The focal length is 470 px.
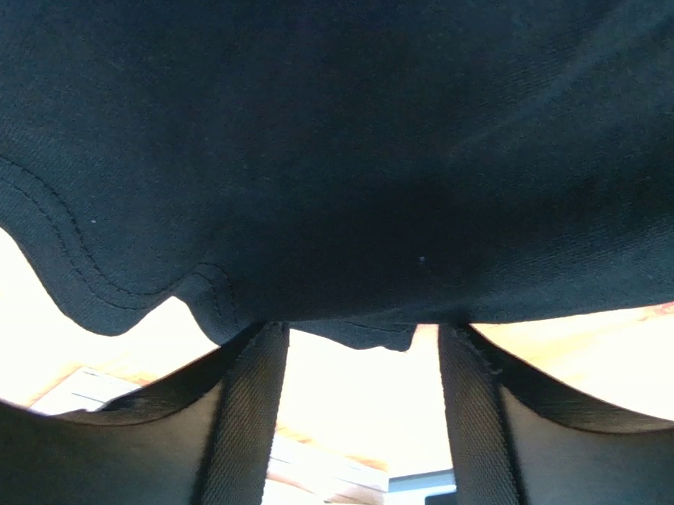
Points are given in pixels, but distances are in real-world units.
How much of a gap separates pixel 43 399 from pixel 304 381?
0.143 meters

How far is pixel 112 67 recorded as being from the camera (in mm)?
90

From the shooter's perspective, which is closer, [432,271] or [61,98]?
[61,98]

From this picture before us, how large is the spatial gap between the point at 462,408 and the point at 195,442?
0.215 feet

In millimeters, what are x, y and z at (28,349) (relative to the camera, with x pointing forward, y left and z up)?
(202, 130, -41)

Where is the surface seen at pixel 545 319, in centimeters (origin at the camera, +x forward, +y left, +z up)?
(14.3, -6.6, -2.1)

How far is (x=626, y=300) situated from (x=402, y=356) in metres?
0.079

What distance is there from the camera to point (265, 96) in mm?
91

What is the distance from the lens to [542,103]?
0.286ft

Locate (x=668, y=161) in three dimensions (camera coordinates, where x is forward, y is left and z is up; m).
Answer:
(0.092, -0.069, 0.019)

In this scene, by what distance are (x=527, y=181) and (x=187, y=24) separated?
0.246 feet

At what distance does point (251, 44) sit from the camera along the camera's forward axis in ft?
0.269

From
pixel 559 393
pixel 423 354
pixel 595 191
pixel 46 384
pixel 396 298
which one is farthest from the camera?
pixel 46 384

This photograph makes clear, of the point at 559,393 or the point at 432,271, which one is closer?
the point at 559,393

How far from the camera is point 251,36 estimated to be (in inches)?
3.17

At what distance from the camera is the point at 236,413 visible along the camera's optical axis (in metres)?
0.092

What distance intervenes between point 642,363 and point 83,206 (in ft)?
0.606

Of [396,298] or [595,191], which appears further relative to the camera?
[396,298]

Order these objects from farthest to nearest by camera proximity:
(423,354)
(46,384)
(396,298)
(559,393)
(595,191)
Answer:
(46,384), (423,354), (396,298), (595,191), (559,393)

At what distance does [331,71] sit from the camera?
8.4 centimetres

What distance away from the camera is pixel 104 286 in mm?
137

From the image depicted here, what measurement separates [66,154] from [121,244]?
2.8cm

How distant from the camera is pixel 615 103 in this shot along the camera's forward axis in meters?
0.086
